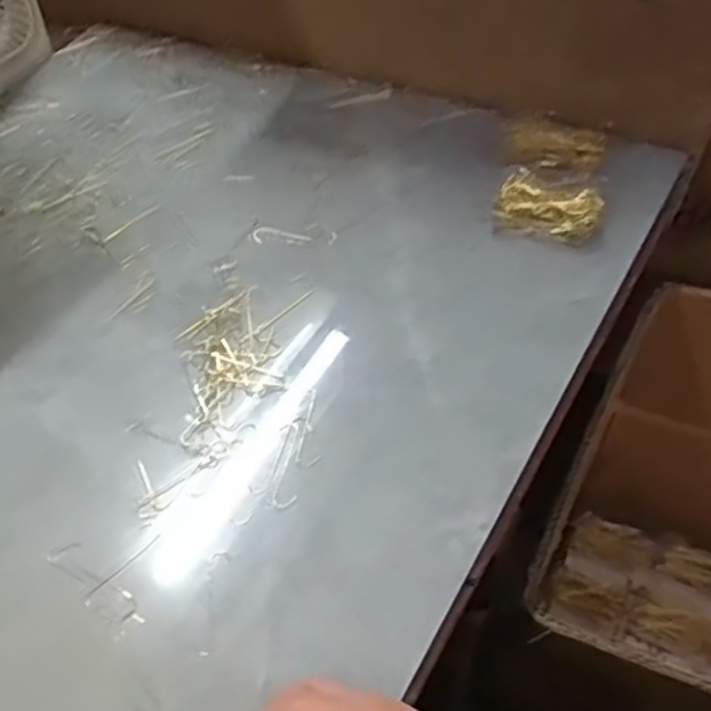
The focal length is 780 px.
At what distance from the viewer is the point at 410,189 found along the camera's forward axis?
0.691 metres

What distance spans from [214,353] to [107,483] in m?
0.123

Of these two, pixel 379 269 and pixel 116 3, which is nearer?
pixel 379 269

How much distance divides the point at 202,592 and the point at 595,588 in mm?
568

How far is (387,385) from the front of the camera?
533 millimetres

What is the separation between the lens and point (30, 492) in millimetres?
459

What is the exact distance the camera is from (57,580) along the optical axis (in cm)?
41.9

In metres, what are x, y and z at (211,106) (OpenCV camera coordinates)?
(-0.140, -0.232, 0.769)

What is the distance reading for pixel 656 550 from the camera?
0.892 m

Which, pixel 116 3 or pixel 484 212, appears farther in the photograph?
pixel 116 3

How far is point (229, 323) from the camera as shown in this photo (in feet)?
1.852

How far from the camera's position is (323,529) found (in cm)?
45.2

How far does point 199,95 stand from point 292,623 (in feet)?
1.824

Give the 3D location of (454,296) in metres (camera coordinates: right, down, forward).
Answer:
(0.069, -0.040, 0.596)

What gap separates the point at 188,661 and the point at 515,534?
0.219m

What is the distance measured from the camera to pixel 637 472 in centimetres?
86.6

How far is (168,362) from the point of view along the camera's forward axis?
1.761 feet

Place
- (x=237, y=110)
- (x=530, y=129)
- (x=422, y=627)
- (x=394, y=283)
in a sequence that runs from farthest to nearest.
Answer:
(x=237, y=110), (x=530, y=129), (x=394, y=283), (x=422, y=627)

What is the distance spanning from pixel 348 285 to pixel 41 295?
0.238 meters

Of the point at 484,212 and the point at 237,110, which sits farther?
the point at 237,110

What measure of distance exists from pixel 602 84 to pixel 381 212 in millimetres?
240

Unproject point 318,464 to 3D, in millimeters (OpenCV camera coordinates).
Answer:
(-24, 68, 479)

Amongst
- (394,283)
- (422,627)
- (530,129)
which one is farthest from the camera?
(530,129)
